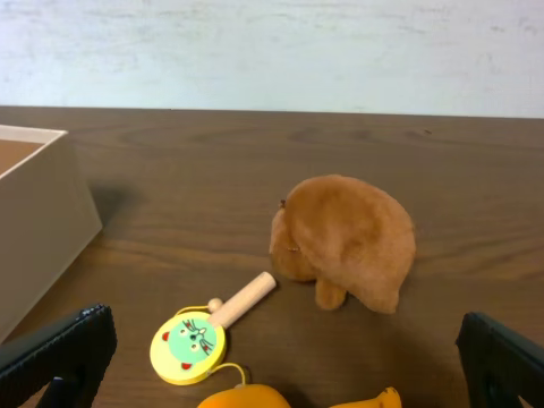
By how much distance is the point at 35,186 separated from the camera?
10.74 inches

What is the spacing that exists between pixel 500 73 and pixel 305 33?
11.77 inches

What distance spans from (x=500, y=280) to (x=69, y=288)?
0.35 meters

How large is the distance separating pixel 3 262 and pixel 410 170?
40.4 centimetres

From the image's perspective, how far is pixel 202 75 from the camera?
570 mm

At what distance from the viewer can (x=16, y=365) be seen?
0.221 ft

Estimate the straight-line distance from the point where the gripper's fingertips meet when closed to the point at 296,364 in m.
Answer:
0.16

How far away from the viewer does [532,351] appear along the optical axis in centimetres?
7.0

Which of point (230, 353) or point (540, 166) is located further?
point (540, 166)

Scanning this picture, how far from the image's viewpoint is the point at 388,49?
0.53 metres

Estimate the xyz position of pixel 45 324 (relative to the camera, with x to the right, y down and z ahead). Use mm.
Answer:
(-166, 89, 274)

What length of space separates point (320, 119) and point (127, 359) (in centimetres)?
42.6

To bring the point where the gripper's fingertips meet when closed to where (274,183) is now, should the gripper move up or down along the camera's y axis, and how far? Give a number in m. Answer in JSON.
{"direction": "up", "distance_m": 0.058}

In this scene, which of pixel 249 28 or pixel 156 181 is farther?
pixel 249 28

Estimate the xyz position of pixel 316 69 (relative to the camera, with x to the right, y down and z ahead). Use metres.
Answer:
(0.068, -0.203, 0.552)

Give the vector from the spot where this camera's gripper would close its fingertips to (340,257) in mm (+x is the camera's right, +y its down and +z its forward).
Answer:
(44, 2, 152)

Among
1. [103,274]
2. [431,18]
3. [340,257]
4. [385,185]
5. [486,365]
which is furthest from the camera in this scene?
[431,18]

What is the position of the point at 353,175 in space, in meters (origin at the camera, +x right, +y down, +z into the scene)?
(0.096, -0.034, 0.431)

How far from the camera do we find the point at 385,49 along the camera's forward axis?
1.738 feet

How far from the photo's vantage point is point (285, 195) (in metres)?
0.40

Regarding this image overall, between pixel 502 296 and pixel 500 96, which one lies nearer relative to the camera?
pixel 502 296

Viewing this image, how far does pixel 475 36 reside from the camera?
0.51 m

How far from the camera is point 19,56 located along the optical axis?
57.3cm

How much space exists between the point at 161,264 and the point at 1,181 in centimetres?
12.9

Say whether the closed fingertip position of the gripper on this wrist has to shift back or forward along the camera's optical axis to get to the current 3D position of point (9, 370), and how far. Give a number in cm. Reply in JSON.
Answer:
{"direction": "back", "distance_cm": 2.9}

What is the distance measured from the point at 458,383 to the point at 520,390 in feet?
0.62

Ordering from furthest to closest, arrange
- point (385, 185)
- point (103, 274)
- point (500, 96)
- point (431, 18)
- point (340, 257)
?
point (500, 96) > point (431, 18) > point (385, 185) > point (103, 274) > point (340, 257)
